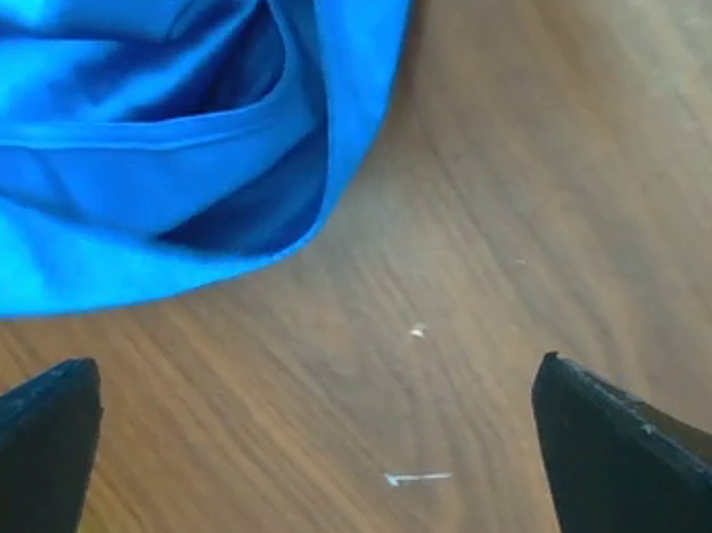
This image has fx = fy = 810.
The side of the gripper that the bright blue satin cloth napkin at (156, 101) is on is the left.
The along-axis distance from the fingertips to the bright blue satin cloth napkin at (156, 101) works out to 11.6 cm.
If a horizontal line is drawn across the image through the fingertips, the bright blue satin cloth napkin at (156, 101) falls above it.
